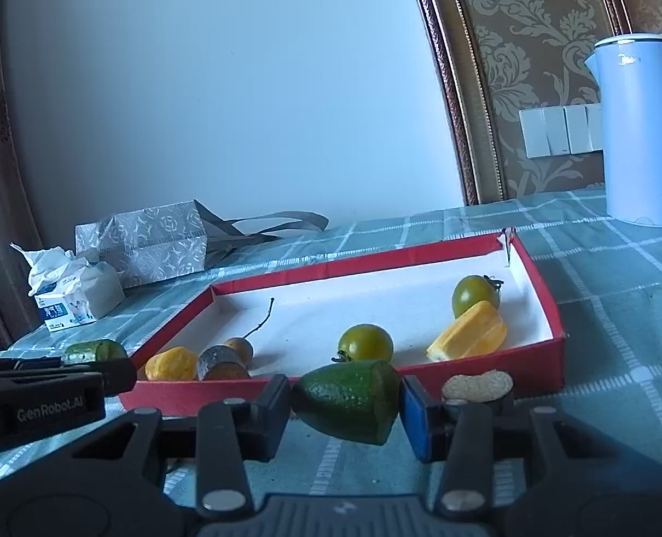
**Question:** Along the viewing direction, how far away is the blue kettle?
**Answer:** 34.5 cm

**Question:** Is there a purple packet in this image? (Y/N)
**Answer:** N

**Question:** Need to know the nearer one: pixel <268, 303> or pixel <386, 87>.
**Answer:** Pixel <268, 303>

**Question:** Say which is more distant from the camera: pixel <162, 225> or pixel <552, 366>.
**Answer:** Pixel <162, 225>

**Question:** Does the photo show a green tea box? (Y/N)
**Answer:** N

